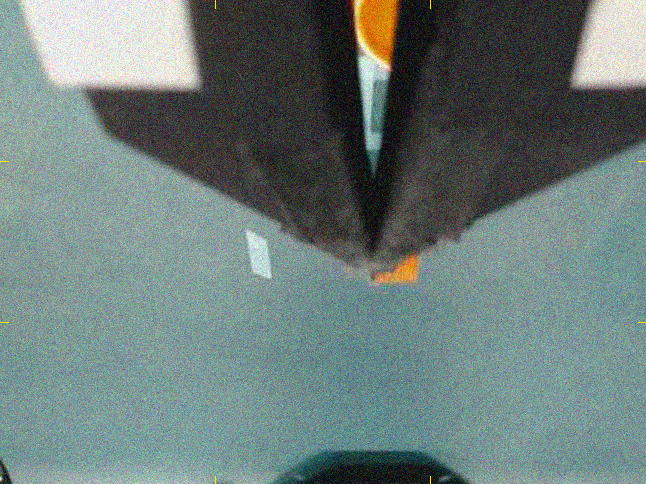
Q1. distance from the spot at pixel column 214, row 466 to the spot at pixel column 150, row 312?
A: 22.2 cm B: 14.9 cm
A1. A

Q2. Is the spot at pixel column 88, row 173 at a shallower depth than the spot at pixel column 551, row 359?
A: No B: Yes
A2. B

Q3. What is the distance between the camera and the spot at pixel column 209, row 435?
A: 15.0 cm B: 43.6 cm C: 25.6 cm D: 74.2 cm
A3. D

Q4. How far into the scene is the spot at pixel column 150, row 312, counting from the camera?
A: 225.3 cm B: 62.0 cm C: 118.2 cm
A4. B

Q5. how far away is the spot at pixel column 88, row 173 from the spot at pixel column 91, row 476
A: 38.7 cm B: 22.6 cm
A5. A

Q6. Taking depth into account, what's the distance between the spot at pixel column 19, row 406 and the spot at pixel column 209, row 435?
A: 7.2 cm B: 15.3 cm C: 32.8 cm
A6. B

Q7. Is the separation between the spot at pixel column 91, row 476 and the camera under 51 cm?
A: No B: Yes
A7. A

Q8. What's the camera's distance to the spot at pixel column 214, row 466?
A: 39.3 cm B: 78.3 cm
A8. B

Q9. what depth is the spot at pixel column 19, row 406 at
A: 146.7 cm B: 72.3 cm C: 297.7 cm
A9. B

